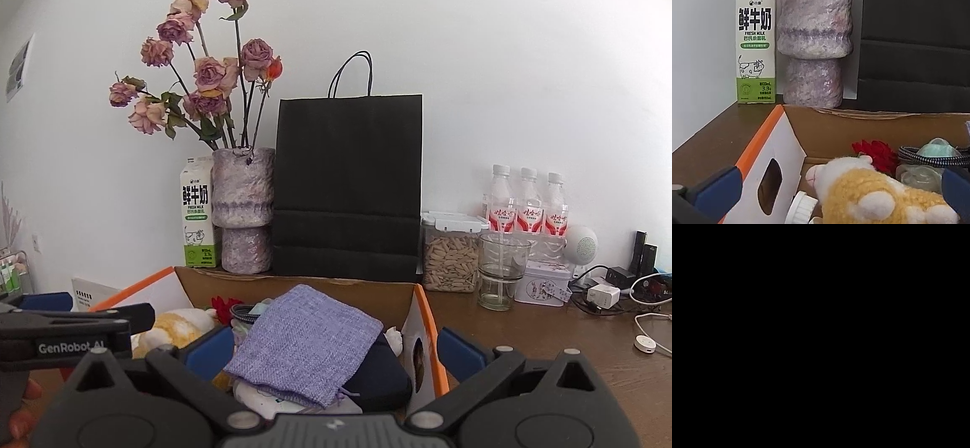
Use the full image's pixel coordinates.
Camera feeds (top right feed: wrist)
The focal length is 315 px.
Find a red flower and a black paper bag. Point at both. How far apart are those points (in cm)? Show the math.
Red flower: at (874, 150), depth ~ 31.5 cm
Black paper bag: at (936, 19), depth ~ 49.4 cm
Difference in the image plane ~ 21.6 cm
Depth difference = 49.4 - 31.5 = 17.9 cm
Distance = sqrt(difference in the image plane**2 + depth difference**2) = sqrt(21.6**2 + 17.9**2) = 28.1 cm
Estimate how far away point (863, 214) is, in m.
0.192
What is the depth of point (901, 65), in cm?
51.6
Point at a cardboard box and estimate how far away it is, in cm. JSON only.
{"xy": [886, 120], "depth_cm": 35.2}
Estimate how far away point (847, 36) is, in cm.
54.0
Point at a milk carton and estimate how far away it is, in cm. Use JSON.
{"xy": [755, 40], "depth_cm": 54.6}
